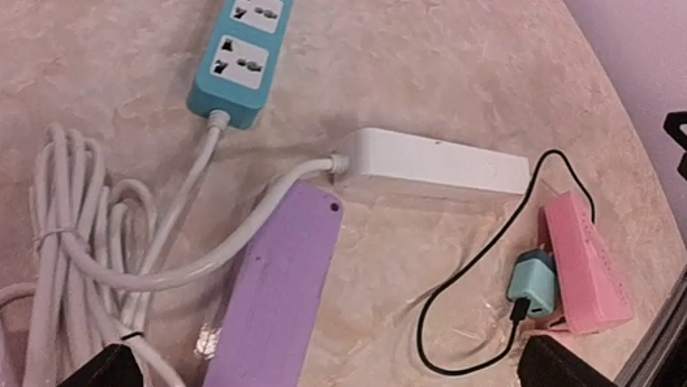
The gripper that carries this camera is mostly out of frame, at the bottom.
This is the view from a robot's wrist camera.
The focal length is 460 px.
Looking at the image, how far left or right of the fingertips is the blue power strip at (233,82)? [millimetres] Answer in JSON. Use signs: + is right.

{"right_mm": -57}

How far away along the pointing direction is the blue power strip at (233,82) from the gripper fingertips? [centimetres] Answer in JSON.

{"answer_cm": 21.3}

